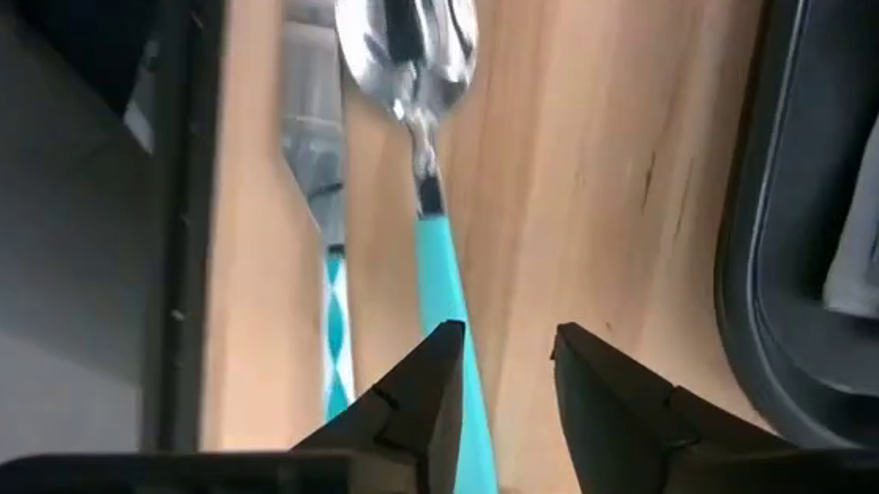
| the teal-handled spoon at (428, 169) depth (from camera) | 6.3 inches |
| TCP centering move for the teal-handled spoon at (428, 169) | 0.9 inches to the left, 1.1 inches up |
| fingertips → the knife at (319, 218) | 3.4 inches |
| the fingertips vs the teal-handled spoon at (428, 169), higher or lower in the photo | lower |
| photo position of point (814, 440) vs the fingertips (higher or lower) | lower |
